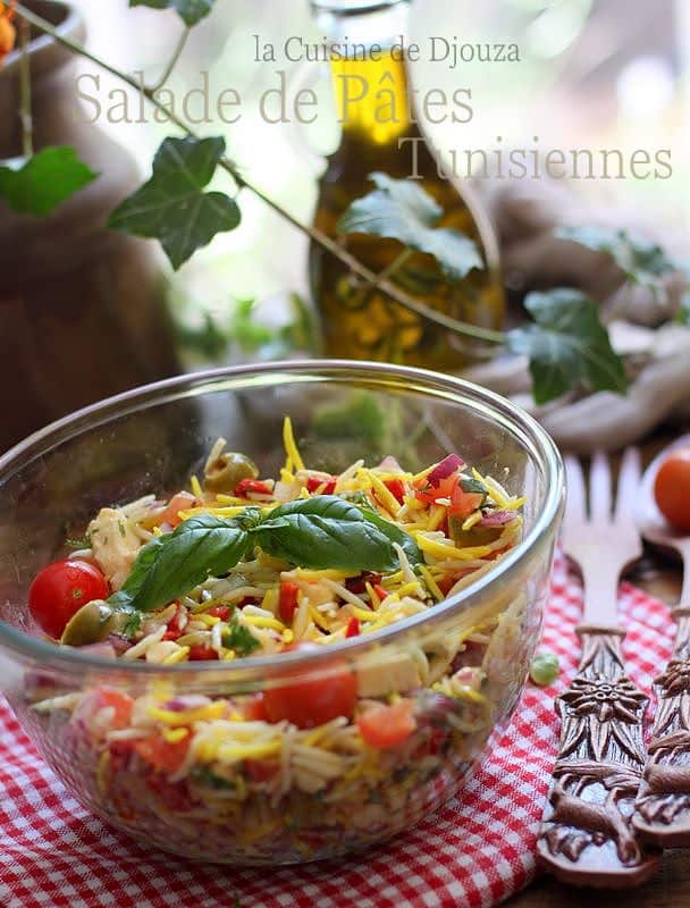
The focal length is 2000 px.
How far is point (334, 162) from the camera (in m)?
1.00
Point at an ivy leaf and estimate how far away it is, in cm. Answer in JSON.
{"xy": [411, 224], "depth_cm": 90.2}
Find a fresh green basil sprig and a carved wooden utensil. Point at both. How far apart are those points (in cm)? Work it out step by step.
Fresh green basil sprig: at (274, 536), depth ≈ 72.6 cm
Carved wooden utensil: at (599, 698), depth ≈ 75.2 cm
Difference across the image ≈ 13.7 cm
Depth difference = 75.2 - 72.6 = 2.6 cm
Total distance = √(difference across the image² + depth difference²) = √(13.7² + 2.6²) = 13.9 cm
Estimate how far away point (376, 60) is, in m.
0.95
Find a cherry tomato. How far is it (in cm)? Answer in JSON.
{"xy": [312, 694], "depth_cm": 64.8}
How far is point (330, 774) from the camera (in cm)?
65.0
